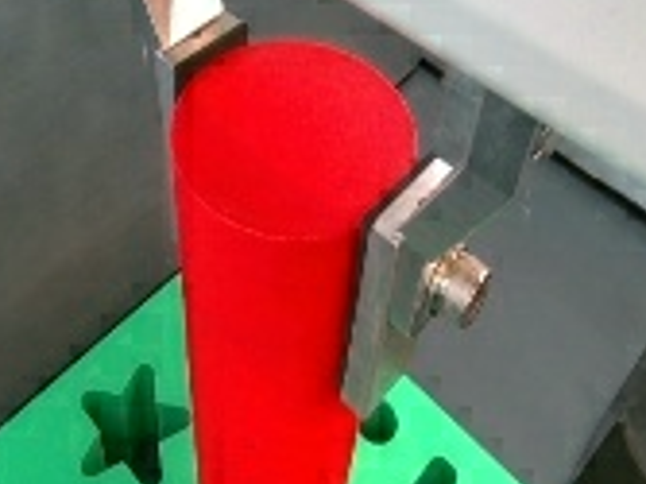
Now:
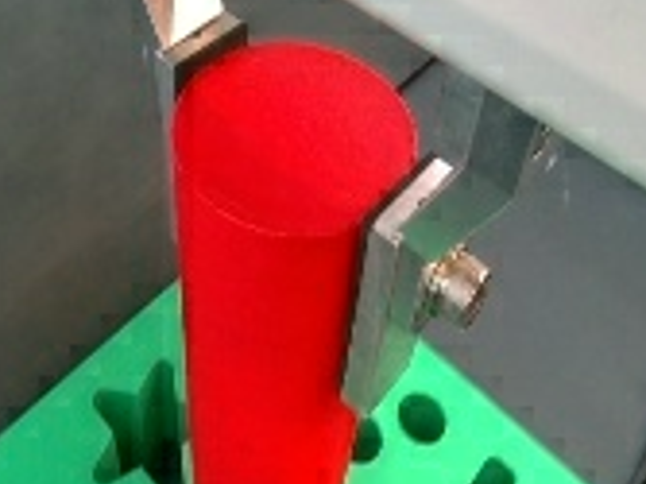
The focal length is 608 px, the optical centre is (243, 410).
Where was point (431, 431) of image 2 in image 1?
[383, 432]
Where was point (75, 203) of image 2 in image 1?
[67, 216]
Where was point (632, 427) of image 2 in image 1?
[574, 429]
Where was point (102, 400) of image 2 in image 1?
[90, 400]
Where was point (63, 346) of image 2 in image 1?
[55, 347]
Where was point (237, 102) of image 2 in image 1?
moved
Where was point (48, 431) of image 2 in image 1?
[40, 428]
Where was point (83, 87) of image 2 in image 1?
[74, 109]
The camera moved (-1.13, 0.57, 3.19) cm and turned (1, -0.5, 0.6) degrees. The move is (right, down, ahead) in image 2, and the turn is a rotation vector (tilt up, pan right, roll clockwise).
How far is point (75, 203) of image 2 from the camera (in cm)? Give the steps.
Same point in image 1: (67, 216)
Lens distortion: small, but non-square pixels can throw off triangulation
Depth ≈ 33.5 cm
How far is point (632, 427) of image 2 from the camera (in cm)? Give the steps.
Same point in image 1: (574, 429)
Lens distortion: small
Without the rotation = (574, 429) rotated by (-1, 0.5, -0.6) degrees = (581, 436)
Disparity in x = 581 - 632 = -51 px
Pixels from centre = 581 - 243 = 338 px
Depth = (focal length · move right - pixels from centre · move ahead) / disparity = (608 · (-1.13) - 338 · 3.19) / (-51) = (-687.04 - 1078.22) / (-51) = -1765.26 / (-51) = 34.6 cm
